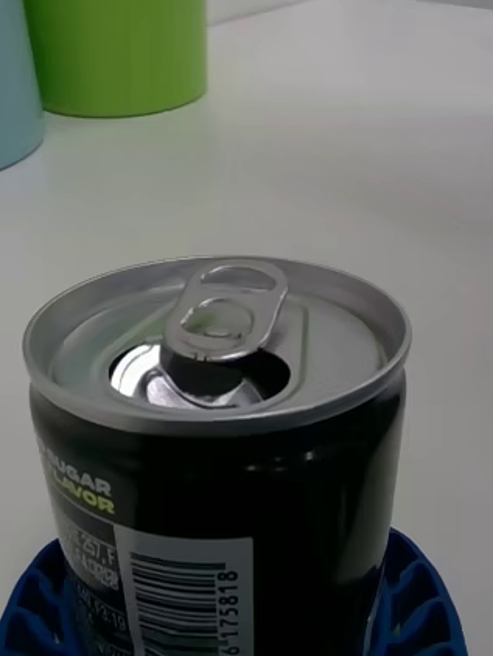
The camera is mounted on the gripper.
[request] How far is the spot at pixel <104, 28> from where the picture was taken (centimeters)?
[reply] 42.8
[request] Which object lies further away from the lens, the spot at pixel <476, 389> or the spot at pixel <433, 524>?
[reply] spot at pixel <476, 389>
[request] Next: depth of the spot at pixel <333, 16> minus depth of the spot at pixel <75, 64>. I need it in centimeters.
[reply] 31.4
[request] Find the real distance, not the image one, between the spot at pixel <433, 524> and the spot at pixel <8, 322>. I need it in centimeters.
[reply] 18.9
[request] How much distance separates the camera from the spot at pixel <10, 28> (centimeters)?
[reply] 36.9
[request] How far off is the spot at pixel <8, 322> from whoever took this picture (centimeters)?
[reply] 26.4
